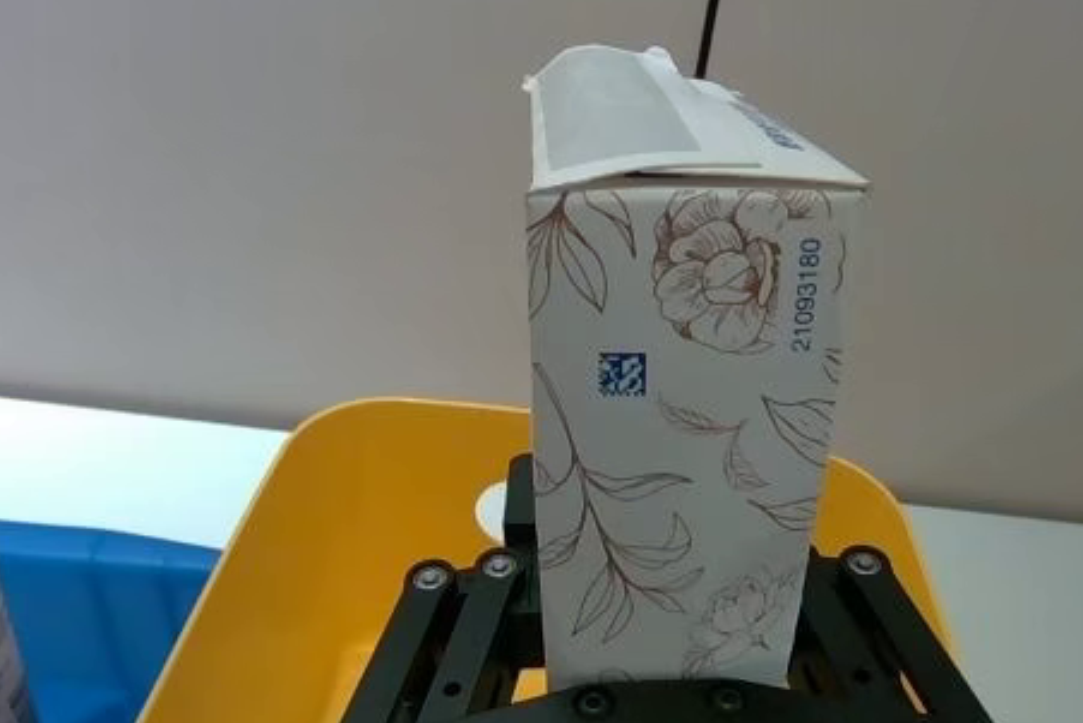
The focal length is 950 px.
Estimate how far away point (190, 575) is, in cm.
30.9
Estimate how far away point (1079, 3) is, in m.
0.361
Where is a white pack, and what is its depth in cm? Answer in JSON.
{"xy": [683, 409], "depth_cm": 10.6}
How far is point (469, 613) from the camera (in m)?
0.143
